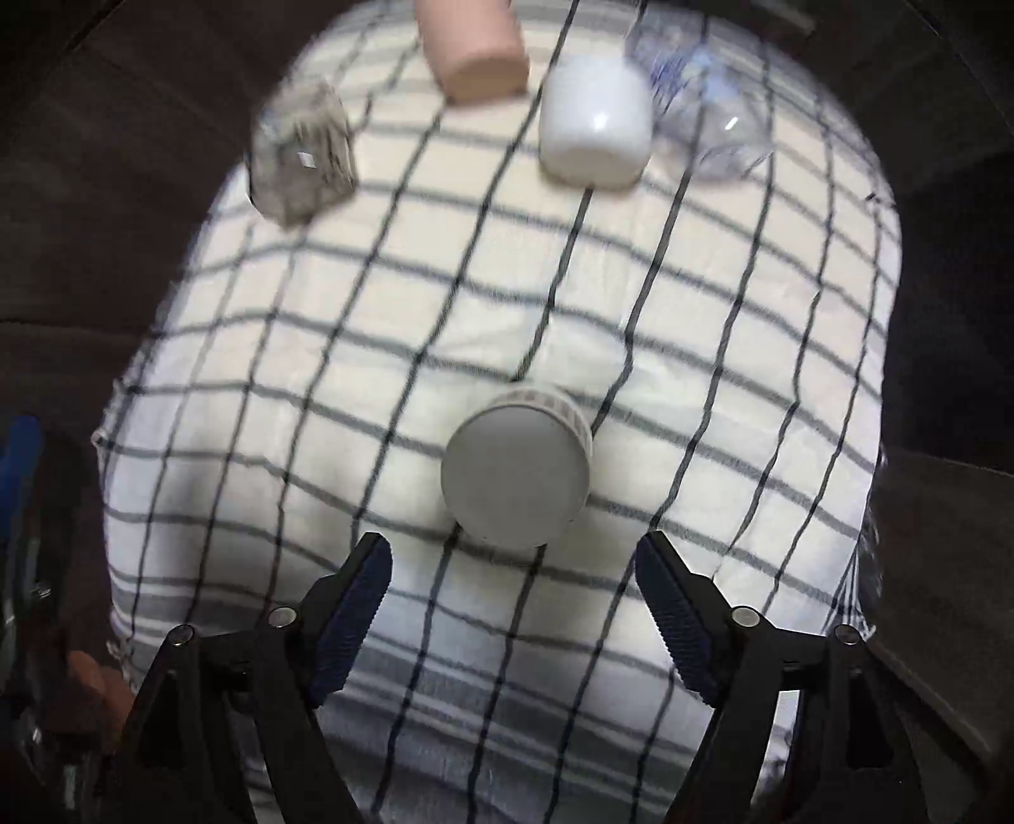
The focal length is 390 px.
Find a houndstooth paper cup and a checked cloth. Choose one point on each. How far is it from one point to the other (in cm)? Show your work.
Houndstooth paper cup: at (517, 469), depth ≈ 13.1 cm
Checked cloth: at (381, 355), depth ≈ 22.4 cm
Gap in the image plane ≈ 10.1 cm
Depth gap = 22.4 - 13.1 = 9.3 cm
Straight-line distance = √(gap in the image plane² + depth gap²) = √(10.1² + 9.3²) = 13.7 cm
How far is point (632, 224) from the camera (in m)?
0.21
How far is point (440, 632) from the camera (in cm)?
24.0
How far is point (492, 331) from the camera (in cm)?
21.9
